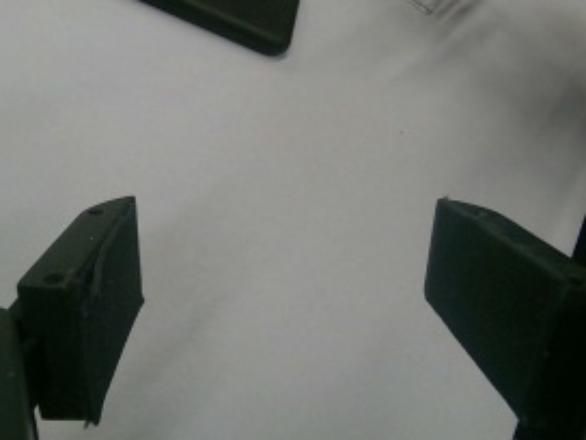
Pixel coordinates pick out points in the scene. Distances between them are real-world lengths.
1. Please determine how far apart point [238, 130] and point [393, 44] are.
About 0.148 metres
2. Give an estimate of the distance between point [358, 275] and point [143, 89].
About 0.126 metres
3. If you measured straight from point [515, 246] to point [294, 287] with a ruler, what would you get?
About 0.112 metres
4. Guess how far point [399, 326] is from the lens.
About 0.202 metres
